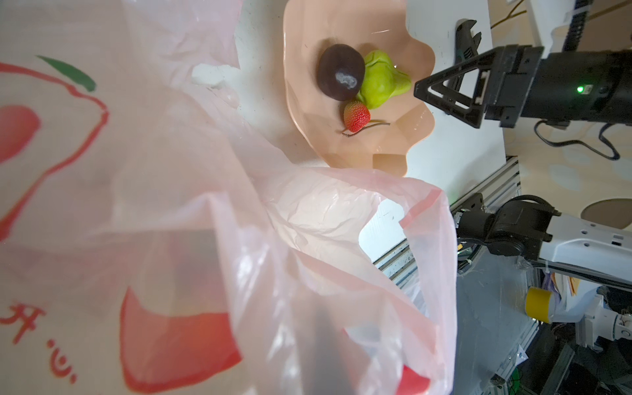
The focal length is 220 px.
The real-world distance between the dark plum @ (341, 65) and the green pear @ (387, 83) is approximately 75 millimetres.
The real width of the dark plum @ (341, 65) is roughly 64 millimetres.
The distance from the camera to the green pear @ (387, 83) comes out to 315 millimetres.
